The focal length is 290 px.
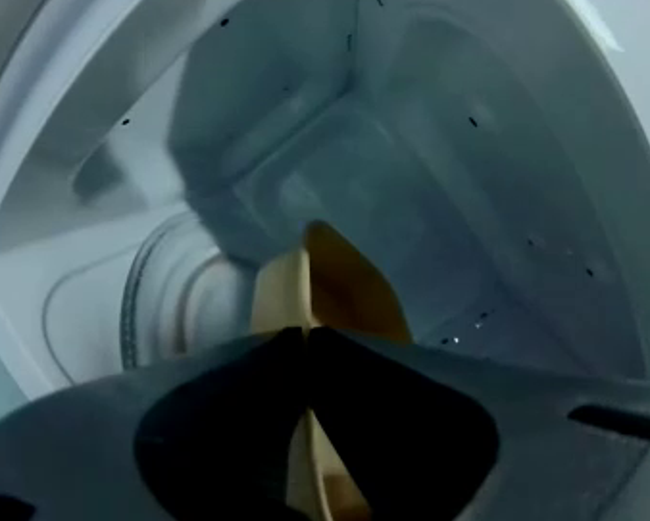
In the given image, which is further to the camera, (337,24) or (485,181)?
(485,181)

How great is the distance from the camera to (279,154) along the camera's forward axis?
277 mm

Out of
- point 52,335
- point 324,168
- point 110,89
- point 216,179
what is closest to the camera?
point 110,89

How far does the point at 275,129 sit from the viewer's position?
0.822 ft

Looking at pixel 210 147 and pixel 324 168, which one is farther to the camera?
pixel 324 168

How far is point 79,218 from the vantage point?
10.8 cm

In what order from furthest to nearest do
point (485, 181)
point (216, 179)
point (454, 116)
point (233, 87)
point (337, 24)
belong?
point (216, 179)
point (485, 181)
point (454, 116)
point (233, 87)
point (337, 24)

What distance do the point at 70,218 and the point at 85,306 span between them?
0.040 m

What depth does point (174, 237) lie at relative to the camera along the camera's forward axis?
6.84 inches

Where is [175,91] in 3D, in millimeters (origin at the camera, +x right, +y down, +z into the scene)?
(-68, -74, 106)

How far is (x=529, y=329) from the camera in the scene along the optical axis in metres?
0.248

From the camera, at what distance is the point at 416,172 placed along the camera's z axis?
0.273m

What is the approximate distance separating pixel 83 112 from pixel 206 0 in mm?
45

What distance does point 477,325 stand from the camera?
0.304 metres

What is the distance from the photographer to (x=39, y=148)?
53 mm

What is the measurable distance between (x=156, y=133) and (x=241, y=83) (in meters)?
0.057

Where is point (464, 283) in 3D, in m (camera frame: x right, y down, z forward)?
(0.151, 0.029, 0.310)

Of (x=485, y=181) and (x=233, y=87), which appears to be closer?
(x=233, y=87)

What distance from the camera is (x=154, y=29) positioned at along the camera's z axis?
0.157 feet

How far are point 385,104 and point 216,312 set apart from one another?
0.727 feet

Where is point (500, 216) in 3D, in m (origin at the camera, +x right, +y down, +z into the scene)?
(0.147, -0.031, 0.224)

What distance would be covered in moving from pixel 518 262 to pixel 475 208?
0.063 meters

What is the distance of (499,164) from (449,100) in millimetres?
52
